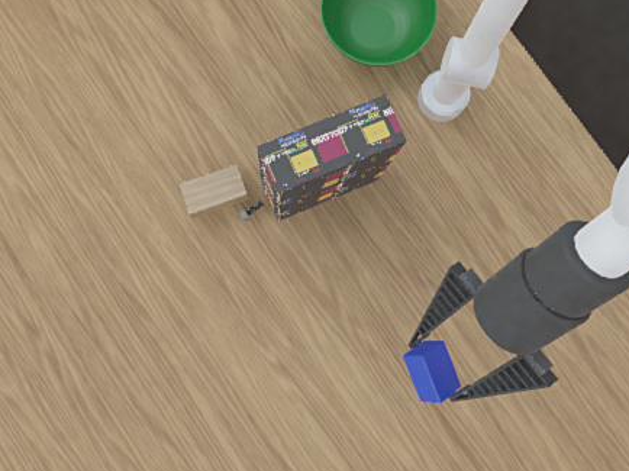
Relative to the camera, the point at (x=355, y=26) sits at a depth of 939 mm.
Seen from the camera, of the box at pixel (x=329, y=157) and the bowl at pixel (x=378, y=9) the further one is the bowl.
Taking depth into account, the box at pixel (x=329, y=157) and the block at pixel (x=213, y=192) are 232 mm apart.
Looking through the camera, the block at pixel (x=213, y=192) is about 859 mm away.
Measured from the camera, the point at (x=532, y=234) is 919 mm away.
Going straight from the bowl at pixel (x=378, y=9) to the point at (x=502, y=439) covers 666 mm.
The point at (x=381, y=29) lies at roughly 941 mm from the camera.
